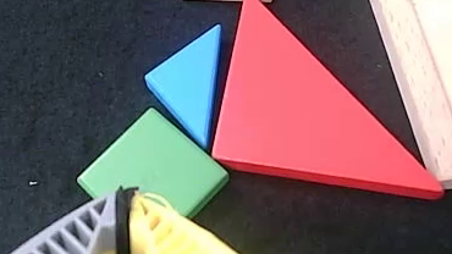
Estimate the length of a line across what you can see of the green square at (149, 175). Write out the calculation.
Physical size ≈ 3.5 cm
Edge pixels: (114, 142), (193, 216)
Size in the image = √((193 − 114)² + (216 − 142)²) = 108 px
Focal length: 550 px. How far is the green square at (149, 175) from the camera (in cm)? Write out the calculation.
Distance = focal length × physical size / size in the image = 550 × 3.5 / 108 = 17.8 cm
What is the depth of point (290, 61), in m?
0.178
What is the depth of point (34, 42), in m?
0.210
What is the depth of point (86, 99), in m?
0.194
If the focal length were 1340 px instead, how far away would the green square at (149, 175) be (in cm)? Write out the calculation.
Distance = focal length × physical size / size in the image = 1340 × 3.5 / 108 = 43.4 cm
